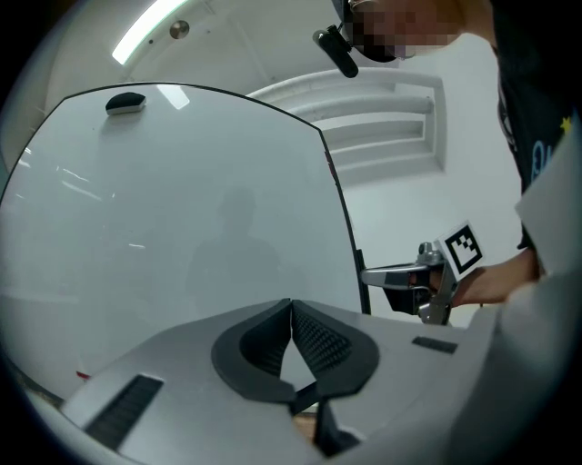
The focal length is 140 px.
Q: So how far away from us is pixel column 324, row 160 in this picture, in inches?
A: 19.0 inches.
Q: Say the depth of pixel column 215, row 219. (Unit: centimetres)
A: 23.4 centimetres.
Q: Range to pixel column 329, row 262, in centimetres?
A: 34.9 centimetres.
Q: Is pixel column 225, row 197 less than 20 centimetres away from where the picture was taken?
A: No.
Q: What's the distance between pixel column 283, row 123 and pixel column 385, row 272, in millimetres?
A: 555 millimetres.
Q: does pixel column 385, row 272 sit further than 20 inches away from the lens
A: No.
